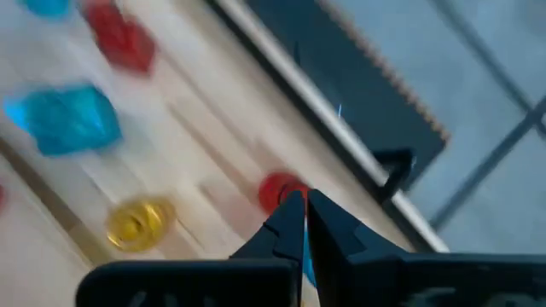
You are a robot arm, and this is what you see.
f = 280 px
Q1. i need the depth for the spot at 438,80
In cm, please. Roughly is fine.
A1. About 147 cm

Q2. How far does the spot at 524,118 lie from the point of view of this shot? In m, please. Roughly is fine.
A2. About 1.54 m

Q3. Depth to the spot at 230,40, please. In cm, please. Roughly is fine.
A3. About 41 cm

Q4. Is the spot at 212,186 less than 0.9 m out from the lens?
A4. Yep

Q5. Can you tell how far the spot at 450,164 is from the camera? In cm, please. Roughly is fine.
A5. About 144 cm

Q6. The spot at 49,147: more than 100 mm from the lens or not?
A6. Yep

